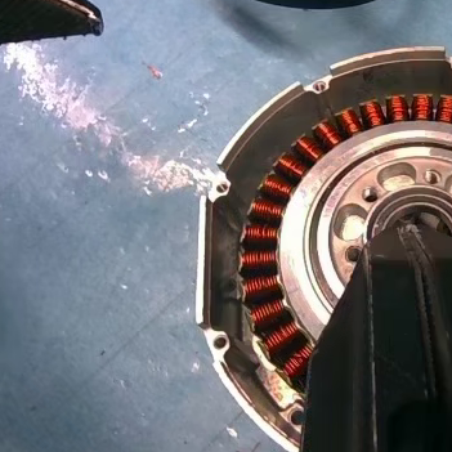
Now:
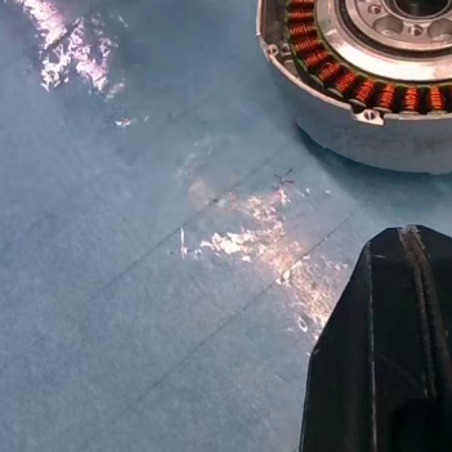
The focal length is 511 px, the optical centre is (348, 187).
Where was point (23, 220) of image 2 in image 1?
out of view
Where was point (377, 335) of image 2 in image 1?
on the gripper
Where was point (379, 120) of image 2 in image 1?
out of view
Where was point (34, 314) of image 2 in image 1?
out of view
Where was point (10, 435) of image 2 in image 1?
out of view
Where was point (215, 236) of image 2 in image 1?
out of view
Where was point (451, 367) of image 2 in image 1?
on the gripper
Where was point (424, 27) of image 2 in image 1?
hidden
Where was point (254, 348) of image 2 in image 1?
out of view
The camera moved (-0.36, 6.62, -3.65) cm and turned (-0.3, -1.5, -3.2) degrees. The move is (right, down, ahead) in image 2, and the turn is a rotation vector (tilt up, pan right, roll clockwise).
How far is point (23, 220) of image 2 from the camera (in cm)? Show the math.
Match in image 1: out of view, so can't triangulate
Depth by eye ≈ 15.9 cm
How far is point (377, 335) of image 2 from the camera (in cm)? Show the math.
Match in image 1: it moves with the camera, so can't triangulate
Depth by eye ≈ 6.5 cm
